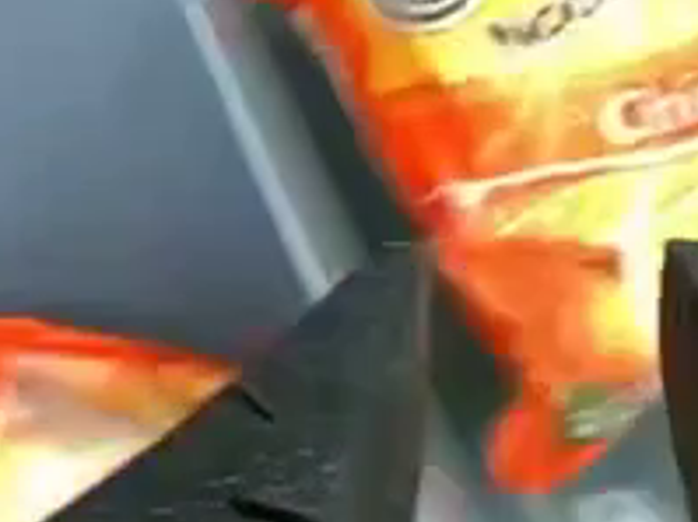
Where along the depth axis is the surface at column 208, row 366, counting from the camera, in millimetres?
Approx. 221 mm

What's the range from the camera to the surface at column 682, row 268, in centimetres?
Approx. 9.9 cm

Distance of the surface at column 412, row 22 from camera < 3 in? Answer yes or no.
No

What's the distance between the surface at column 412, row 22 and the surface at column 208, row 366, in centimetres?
Approx. 7.4 cm

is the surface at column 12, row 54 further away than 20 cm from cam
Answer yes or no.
Yes

